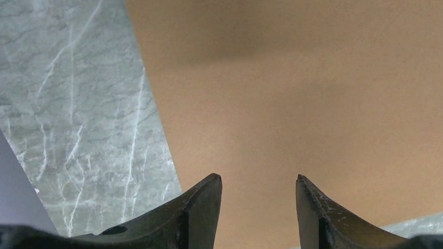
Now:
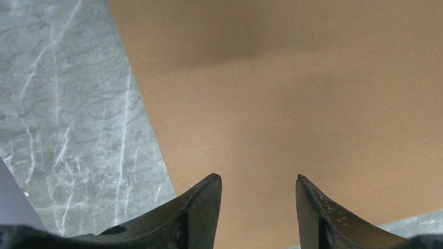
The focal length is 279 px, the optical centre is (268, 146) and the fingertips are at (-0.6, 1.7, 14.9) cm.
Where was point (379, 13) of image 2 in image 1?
[383, 22]
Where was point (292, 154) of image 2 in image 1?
[297, 156]
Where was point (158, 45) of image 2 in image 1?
[172, 47]
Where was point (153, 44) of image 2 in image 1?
[167, 46]
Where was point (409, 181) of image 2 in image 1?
[409, 184]
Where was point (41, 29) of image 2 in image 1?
[60, 30]
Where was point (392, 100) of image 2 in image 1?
[394, 105]
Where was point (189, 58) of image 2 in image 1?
[201, 61]
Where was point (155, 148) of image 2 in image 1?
[165, 147]
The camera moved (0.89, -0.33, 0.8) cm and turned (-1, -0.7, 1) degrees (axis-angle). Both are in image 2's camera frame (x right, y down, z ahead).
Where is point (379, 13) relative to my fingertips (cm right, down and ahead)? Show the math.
In image 1: (383, 22)
Lens distortion: small
With the camera's turn undone = (383, 22) rotated by (1, 0.7, -1) degrees = (386, 13)
Parallax in x = 386 - 379 = 7 px, too small to triangulate
Depth ≈ 23.1 cm
Right of the camera ≈ 9.3 cm
Down from the camera ≈ -11.2 cm
Offset = (right, down, depth) - fingertips = (9.3, -11.2, 23.1) - (-0.6, 1.7, 14.9) = (9.9, -12.9, 8.2) cm
Is that point where the fingertips would close? no
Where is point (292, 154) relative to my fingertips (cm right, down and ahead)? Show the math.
In image 1: (297, 156)
Lens distortion: small
With the camera's turn undone = (297, 156) rotated by (1, 0.7, -1) degrees = (301, 151)
Parallax in x = 301 - 292 = 9 px, too small to triangulate
Depth ≈ 27.3 cm
Right of the camera = (x - centre x) · depth / focal length = (292 - 268) · 27.3 / 279 = 2.3 cm
Down from the camera = (y - centre y) · depth / focal length = (154 - 146) · 27.3 / 279 = 0.8 cm
Offset = (right, down, depth) - fingertips = (2.3, 0.8, 27.3) - (-0.6, 1.7, 14.9) = (2.9, -0.9, 12.4) cm
Is that point where the fingertips would close? no
